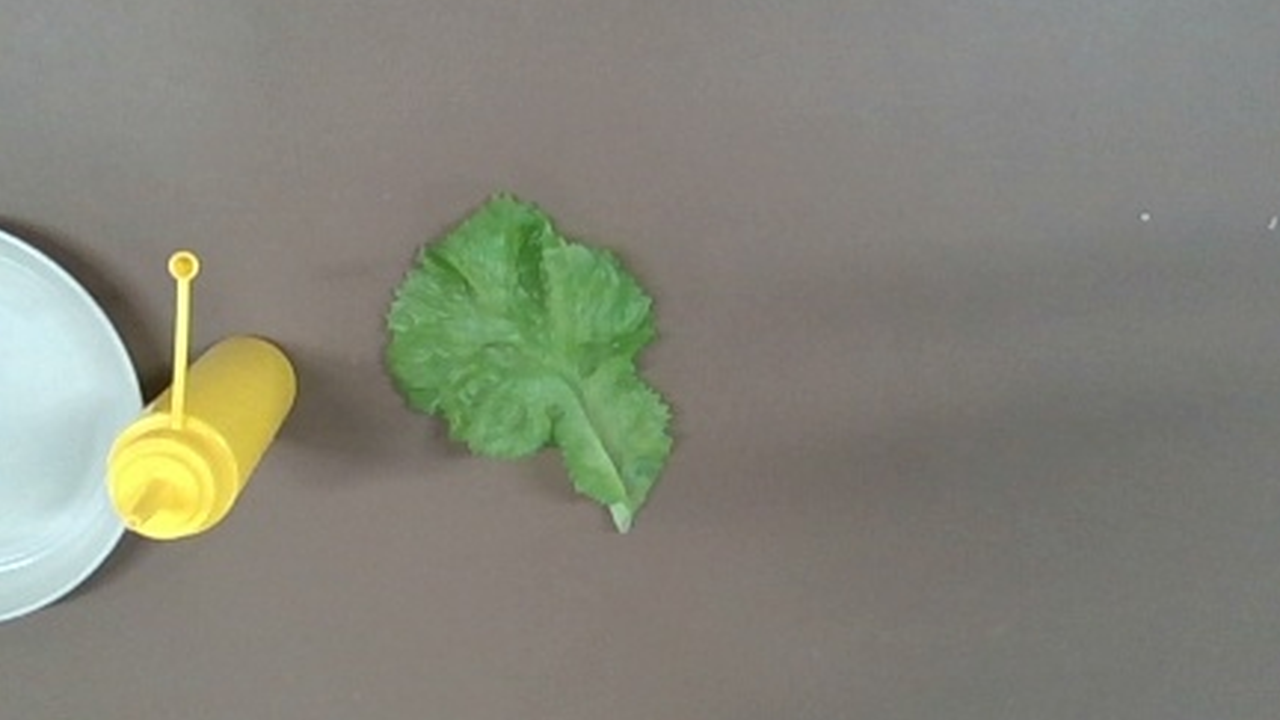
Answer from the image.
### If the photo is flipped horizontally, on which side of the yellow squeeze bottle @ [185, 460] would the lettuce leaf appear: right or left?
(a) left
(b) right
a

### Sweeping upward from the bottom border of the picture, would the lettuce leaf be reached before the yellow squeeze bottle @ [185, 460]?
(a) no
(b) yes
a

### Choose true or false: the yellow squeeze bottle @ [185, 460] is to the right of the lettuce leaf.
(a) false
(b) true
a

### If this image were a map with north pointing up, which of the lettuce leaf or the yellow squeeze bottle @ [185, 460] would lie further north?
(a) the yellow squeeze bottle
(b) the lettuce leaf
b

